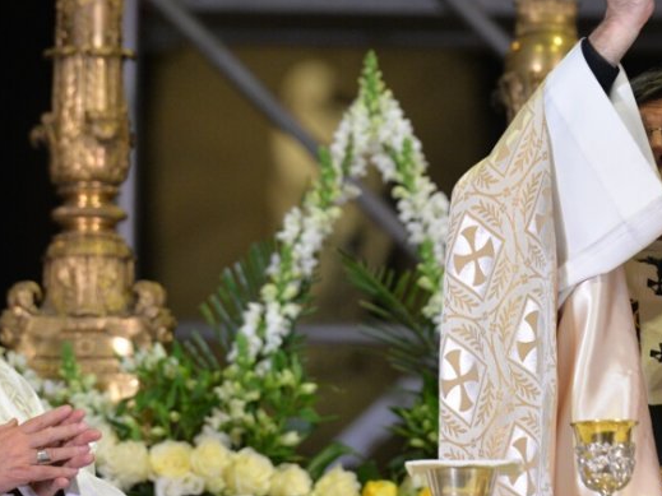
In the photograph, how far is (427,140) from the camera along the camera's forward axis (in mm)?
18009

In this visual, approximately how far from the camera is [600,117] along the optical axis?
9352 millimetres

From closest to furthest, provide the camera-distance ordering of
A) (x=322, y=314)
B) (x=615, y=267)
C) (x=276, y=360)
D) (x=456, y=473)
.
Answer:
(x=456, y=473), (x=615, y=267), (x=276, y=360), (x=322, y=314)

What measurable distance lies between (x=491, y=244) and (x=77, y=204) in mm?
3541

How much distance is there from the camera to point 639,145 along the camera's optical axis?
9337mm

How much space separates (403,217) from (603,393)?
3.30 meters

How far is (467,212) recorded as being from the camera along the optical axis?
377 inches

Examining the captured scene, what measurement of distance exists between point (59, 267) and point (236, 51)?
17.1 ft

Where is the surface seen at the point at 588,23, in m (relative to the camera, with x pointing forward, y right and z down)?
(16.94, 0.79, -0.69)

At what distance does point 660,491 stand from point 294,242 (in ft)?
10.5

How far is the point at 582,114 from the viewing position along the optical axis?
9.37 meters

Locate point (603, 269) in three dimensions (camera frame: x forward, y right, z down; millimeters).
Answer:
(9417, 464, 37)

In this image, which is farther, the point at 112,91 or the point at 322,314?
the point at 322,314

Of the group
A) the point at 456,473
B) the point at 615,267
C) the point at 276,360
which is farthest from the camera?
the point at 276,360

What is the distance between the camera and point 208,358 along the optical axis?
508 inches

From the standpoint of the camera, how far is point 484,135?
59.3ft

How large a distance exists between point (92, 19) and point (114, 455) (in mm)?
1727

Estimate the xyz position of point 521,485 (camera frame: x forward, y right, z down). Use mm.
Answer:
(9286, 319, 398)

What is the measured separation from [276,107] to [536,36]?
3838mm

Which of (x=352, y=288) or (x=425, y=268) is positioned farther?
(x=352, y=288)

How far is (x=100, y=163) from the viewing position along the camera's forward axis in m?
12.9

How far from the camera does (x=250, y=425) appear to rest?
39.2 feet

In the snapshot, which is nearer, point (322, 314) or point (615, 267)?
point (615, 267)
